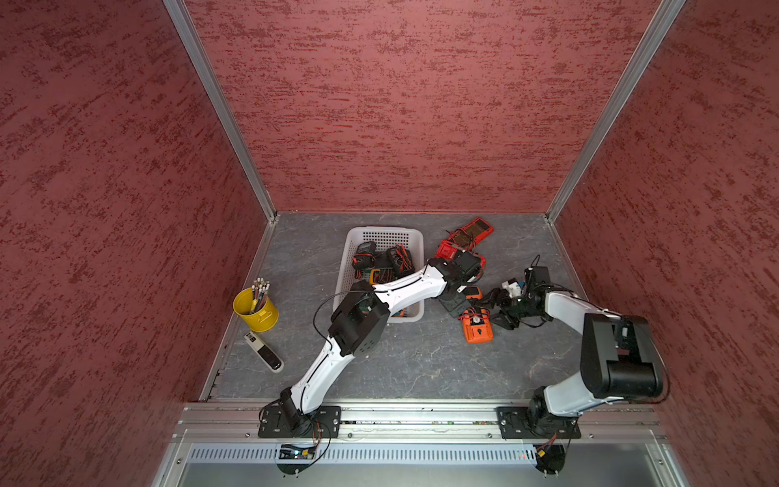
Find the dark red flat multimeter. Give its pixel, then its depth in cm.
(472, 233), 112.8 cm
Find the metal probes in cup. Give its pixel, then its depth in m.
(260, 287), 0.809 m
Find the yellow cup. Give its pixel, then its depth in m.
(263, 319), 0.858 m
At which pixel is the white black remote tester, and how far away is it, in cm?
(259, 347), 83.1 cm
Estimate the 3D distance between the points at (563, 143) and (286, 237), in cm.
107.5
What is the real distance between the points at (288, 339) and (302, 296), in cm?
14.6
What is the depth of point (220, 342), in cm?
93.6
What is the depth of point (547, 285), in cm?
76.7
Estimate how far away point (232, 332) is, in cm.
94.3
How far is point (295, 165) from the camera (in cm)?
109.0
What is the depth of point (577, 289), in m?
1.04
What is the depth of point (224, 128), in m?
0.94
